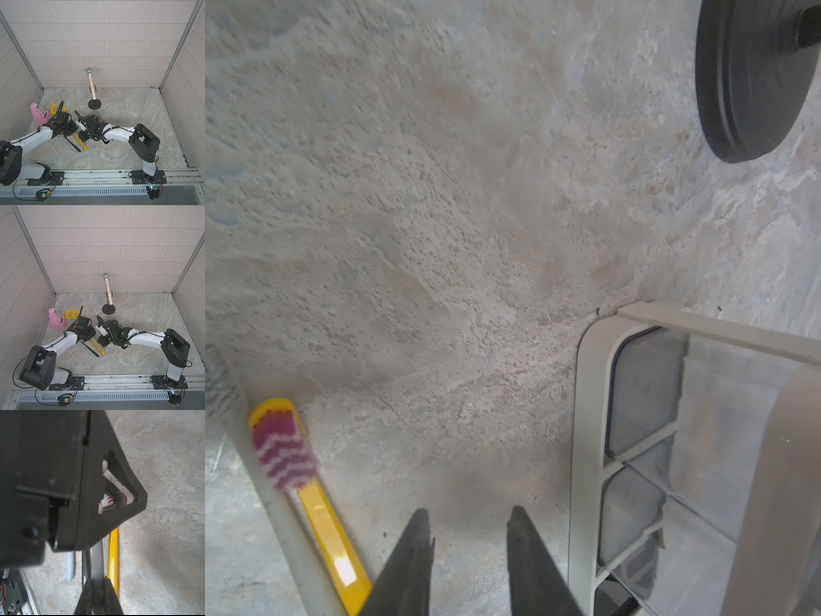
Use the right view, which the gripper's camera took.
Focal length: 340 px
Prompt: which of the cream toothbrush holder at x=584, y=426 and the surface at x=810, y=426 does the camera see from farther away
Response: The cream toothbrush holder at x=584, y=426

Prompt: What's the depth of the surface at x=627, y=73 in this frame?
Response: ~16.2 cm

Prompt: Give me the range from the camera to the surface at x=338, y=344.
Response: ~10.4 cm

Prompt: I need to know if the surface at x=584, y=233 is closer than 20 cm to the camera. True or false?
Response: True

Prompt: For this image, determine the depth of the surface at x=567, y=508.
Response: ~20.5 cm

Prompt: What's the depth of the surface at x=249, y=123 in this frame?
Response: ~8.1 cm

